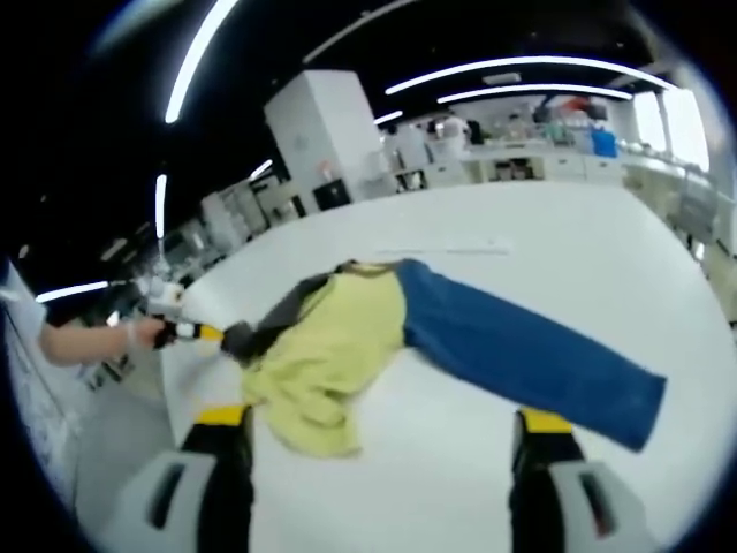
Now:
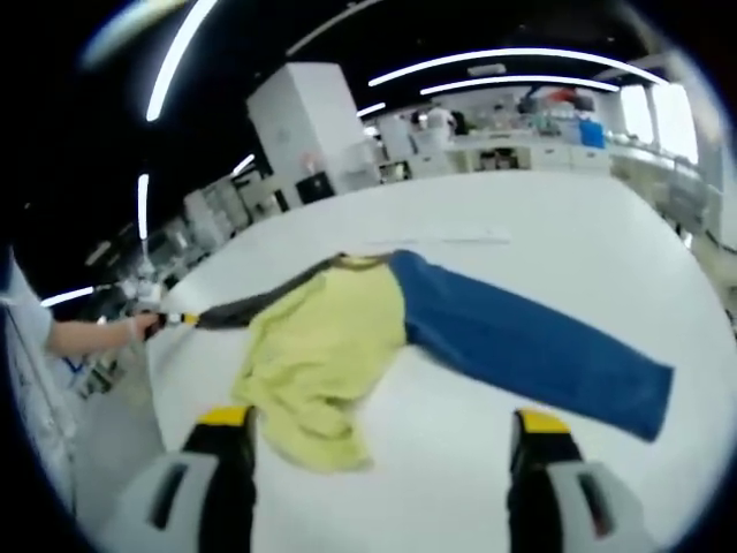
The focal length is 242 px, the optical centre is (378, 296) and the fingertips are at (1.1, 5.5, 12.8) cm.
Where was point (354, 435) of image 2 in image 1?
[348, 424]
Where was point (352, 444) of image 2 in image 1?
[346, 433]
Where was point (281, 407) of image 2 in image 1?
[285, 397]
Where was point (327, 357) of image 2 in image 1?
[330, 355]
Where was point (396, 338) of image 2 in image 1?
[395, 340]
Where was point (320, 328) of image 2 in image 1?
[327, 329]
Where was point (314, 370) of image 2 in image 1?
[318, 366]
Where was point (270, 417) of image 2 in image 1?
[274, 406]
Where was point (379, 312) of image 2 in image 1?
[381, 316]
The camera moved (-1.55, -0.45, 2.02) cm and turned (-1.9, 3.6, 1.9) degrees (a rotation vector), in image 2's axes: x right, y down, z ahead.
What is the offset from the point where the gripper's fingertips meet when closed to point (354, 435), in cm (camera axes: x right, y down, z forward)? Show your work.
Match in image 1: (348, 424)
Lens distortion: too large to triangulate
Depth by eye ≈ 18.8 cm
Right of the camera ≈ -2.2 cm
Down from the camera ≈ 12.2 cm
From the fingertips = (right, down, depth) − fingertips = (-2.2, 12.2, 18.8) − (1.1, 5.5, 12.8) = (-3.3, 6.7, 6.0) cm
Between the fingers? no
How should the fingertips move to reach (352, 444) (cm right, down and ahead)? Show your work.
Match in image 1: (346, 433)
Lens distortion: too large to triangulate
Depth by eye ≈ 18.1 cm
Right of the camera ≈ -2.2 cm
Down from the camera ≈ 12.8 cm
From the fingertips = (right, down, depth) − fingertips = (-2.2, 12.8, 18.1) − (1.1, 5.5, 12.8) = (-3.3, 7.3, 5.3) cm
Between the fingers? no
